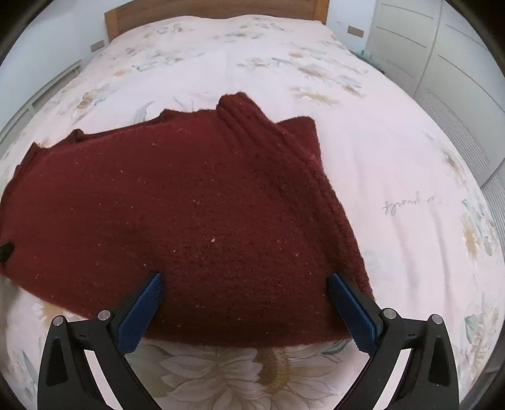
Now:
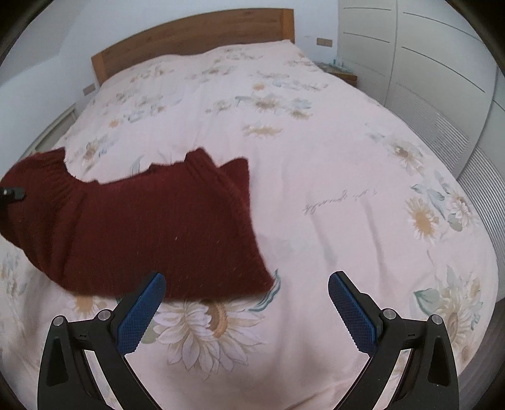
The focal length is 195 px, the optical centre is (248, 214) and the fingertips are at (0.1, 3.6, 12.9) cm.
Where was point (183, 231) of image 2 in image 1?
[224, 216]
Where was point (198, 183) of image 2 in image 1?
[245, 142]
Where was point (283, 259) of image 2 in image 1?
[372, 278]
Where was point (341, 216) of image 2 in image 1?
[418, 224]
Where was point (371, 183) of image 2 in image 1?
[436, 189]
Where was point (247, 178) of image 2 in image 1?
[318, 148]
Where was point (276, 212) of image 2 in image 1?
[357, 207]
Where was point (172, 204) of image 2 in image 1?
[197, 170]
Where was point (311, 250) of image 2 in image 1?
[397, 267]
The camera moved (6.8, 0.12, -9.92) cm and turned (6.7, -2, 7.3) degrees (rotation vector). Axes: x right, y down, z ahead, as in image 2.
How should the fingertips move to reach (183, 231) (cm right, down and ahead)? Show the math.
Match in image 1: (224, 216)
Lens distortion: small
Corrected for the turn = (224, 216) rotated by (-6.7, 2, -7.3) degrees = (233, 241)
Disparity in x = 233 - 183 = 50 px
Pixels from centre = 233 - 248 = -15 px
Depth = (focal length · move right - pixels from centre · move ahead) / disparity = (195 · 6.8 - (-15) · (-9.92)) / 50 = (1326 - 148.8) / 50 = 1177.2 / 50 = 23.5 cm
Right of the camera ≈ -8.2 cm
Down from the camera ≈ 2.1 cm
Offset = (right, down, depth) - fingertips = (-8.2, 2.1, 23.5) - (0.1, 3.6, 12.9) = (-8.3, -1.5, 10.6) cm
Between the fingers? no
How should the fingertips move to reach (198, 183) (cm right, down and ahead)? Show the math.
Match in image 1: (245, 142)
Lens distortion: small
Corrected for the turn = (245, 142) rotated by (-6.7, 2, -7.3) degrees = (244, 167)
Disparity in x = 244 - 198 = 46 px
Pixels from centre = 244 - 248 = -4 px
Depth = (focal length · move right - pixels from centre · move ahead) / disparity = (195 · 6.8 - (-4) · (-9.92)) / 46 = (1326 - 39.68) / 46 = 1286.32 / 46 = 28.0 cm
Right of the camera ≈ -7.4 cm
Down from the camera ≈ -4.6 cm
Offset = (right, down, depth) - fingertips = (-7.4, -4.6, 28.0) - (0.1, 3.6, 12.9) = (-7.5, -8.2, 15.1) cm
Between the fingers? no
